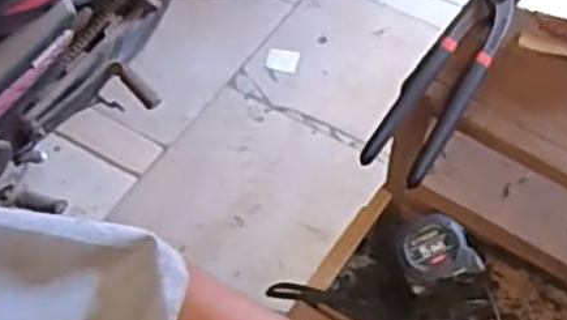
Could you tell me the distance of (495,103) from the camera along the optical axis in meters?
0.607

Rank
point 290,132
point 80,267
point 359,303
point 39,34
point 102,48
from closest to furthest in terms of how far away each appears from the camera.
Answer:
point 80,267 < point 359,303 < point 39,34 < point 102,48 < point 290,132

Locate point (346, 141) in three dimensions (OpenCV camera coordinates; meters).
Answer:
(0.151, -0.044, 1.919)

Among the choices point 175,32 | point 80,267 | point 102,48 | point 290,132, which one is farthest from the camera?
point 175,32

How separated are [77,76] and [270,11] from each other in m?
0.669

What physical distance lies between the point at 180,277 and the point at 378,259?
34.4 centimetres

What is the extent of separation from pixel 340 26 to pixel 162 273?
179.5 cm

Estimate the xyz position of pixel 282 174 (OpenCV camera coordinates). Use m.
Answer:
(-0.002, 0.034, 1.881)

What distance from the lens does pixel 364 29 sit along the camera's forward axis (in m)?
2.091

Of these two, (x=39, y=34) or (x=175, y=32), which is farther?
(x=175, y=32)

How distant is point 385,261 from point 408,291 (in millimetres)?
44

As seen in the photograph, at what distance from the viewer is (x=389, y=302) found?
671 millimetres

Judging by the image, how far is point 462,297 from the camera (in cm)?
67.1

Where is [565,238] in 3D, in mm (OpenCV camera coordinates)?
(247, 69, 677)

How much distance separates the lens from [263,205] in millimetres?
1780

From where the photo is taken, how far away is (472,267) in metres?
0.655

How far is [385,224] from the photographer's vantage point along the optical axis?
72.1cm

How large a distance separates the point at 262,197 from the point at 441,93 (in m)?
1.210

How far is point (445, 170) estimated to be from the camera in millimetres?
716

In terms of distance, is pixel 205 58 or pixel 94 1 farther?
pixel 205 58

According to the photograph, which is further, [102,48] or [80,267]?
[102,48]

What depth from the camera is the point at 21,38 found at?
1.505 meters

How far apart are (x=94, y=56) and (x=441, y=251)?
1.239m
